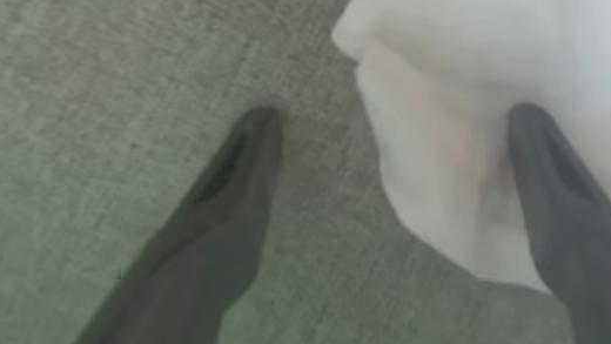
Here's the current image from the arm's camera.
### What's the depth to the surface at (566, 15) (inches)?
It's 3.3 inches away.

### Please tell me the depth of the surface at (277, 334) as seen from the camera. Report lengths in inches.
Roughly 4.3 inches from the viewpoint.

### what depth is the surface at (232, 224) at
Report lengths in inches.
The depth is 3.3 inches.

### How far is the surface at (375, 305) from me, looking through this camera (inches)?
It's about 4.1 inches away.

### Estimate depth: the surface at (82, 133). Report lengths in inches.
The surface at (82, 133) sits about 4.1 inches away.

### What depth would a depth sensor at the camera report for the surface at (363, 123) (inches)?
Close to 3.8 inches.

### Quick check: how far is the surface at (232, 224) from the surface at (277, 334) (inches)?
The distance is about 1.3 inches.

